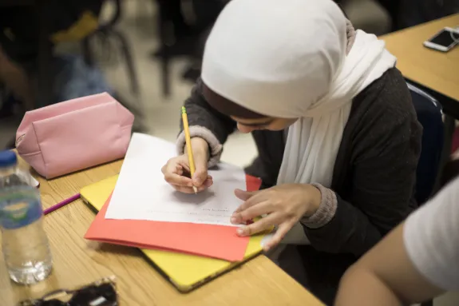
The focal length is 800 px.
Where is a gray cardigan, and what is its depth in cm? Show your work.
Pixel: (354, 171)
Opposite edges: (180, 135), (414, 180)
Apparent span = √((414 − 180)² + (180 − 135)²) = 238 px
Physical span ≈ 41.4 cm
Depth = focal length × physical span / apparent span = 800 × 41.4 / 238 = 139.2 cm
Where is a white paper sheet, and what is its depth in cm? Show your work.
Pixel: (161, 196)
Opposite edges: (118, 178), (241, 202)
Apparent span = √((241 − 118)² + (202 − 178)²) = 125 px
Physical span ≈ 21.4 cm
Depth = focal length × physical span / apparent span = 800 × 21.4 / 125 = 137.0 cm
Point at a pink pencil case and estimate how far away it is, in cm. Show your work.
Pixel: (74, 134)
Opposite edges: (17, 149), (133, 120)
Apparent span = √((133 − 17)² + (149 − 120)²) = 120 px
Physical span ≈ 21.4 cm
Depth = focal length × physical span / apparent span = 800 × 21.4 / 120 = 142.7 cm
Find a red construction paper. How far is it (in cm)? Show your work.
Pixel: (172, 235)
Opposite edges: (88, 230), (247, 238)
Apparent span = √((247 − 88)² + (238 − 230)²) = 159 px
Physical span ≈ 25.4 cm
Depth = focal length × physical span / apparent span = 800 × 25.4 / 159 = 127.8 cm
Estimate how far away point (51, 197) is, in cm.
138.5
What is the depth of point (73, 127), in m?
1.420
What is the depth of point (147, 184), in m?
1.394
